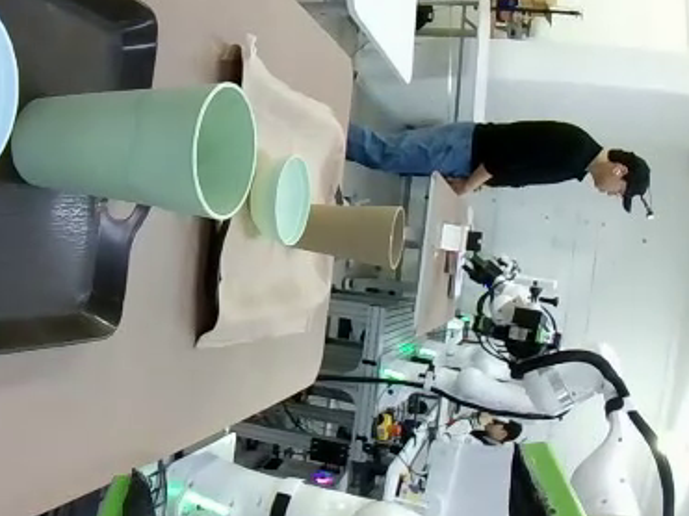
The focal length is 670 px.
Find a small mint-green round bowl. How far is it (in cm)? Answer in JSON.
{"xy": [281, 193], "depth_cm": 83.9}
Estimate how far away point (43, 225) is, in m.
0.549
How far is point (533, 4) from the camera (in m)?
3.994
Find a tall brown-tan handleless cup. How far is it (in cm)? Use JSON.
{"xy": [366, 234], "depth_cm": 89.9}
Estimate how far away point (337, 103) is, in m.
1.249
